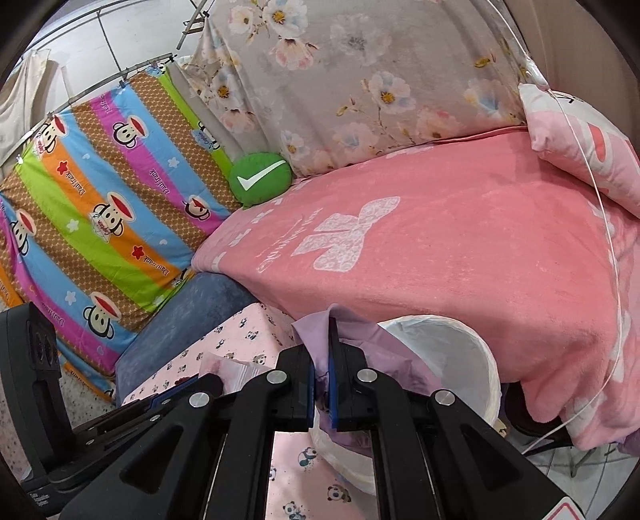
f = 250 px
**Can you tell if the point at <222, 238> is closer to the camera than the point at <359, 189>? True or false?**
False

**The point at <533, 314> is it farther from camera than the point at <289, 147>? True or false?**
False

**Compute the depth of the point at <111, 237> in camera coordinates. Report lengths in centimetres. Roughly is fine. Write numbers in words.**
Seventy-nine centimetres

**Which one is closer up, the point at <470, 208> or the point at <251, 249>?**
The point at <470, 208>

